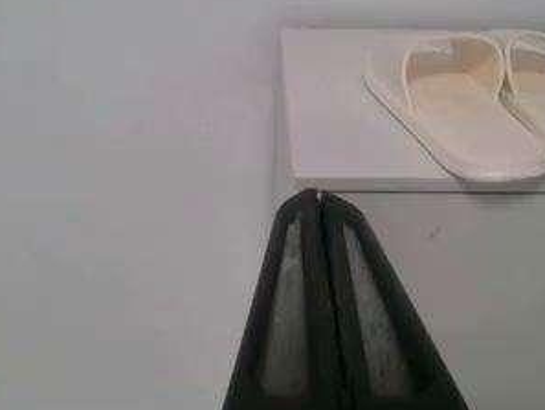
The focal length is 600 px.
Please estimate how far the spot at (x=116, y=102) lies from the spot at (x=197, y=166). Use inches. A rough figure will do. Around 4 inches
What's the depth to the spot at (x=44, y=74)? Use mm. Around 534 millimeters
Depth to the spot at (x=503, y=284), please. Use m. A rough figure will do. Around 0.37 meters
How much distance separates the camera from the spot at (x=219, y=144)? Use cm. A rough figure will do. Around 58 centimeters
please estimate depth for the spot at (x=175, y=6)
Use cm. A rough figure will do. Around 51 centimeters
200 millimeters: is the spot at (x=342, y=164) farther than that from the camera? Yes
